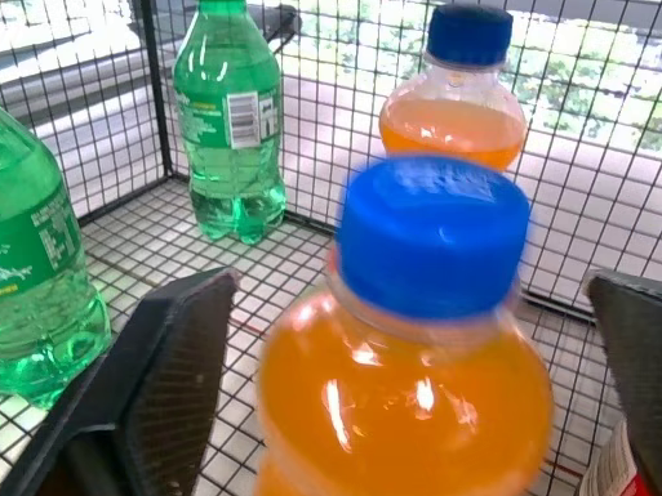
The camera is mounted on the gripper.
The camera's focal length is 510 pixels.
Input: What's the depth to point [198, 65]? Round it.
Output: 28 centimetres
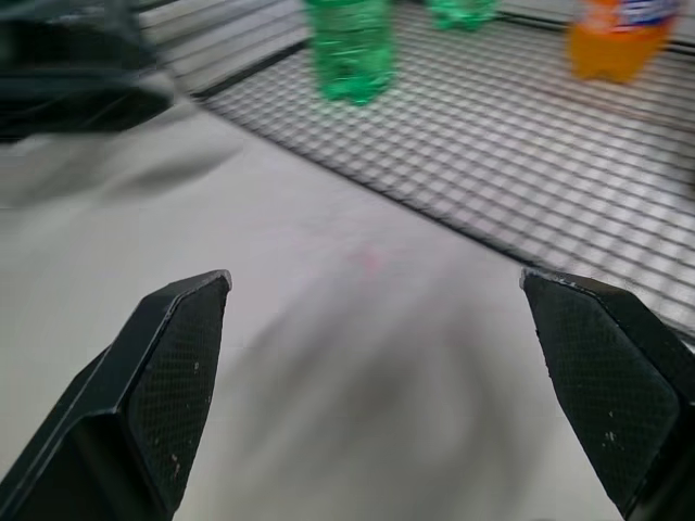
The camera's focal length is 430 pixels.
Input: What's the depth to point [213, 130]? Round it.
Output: 31 centimetres
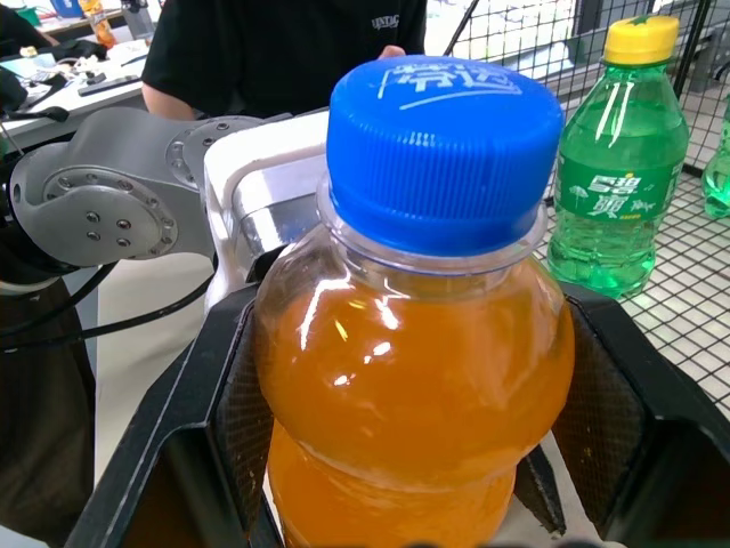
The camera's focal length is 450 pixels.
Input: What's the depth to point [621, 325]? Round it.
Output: 7 centimetres
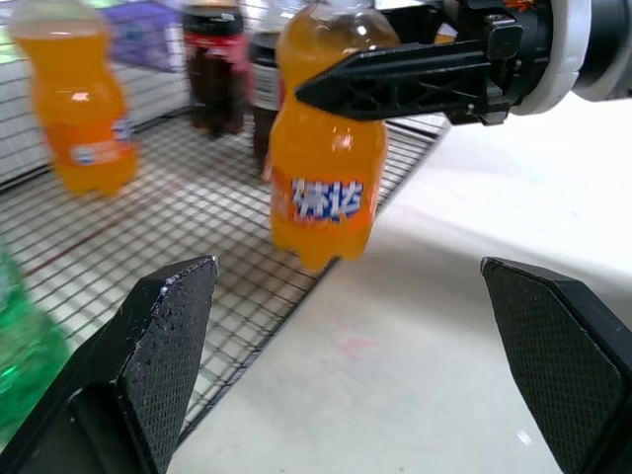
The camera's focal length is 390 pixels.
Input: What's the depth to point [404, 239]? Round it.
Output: 29 centimetres
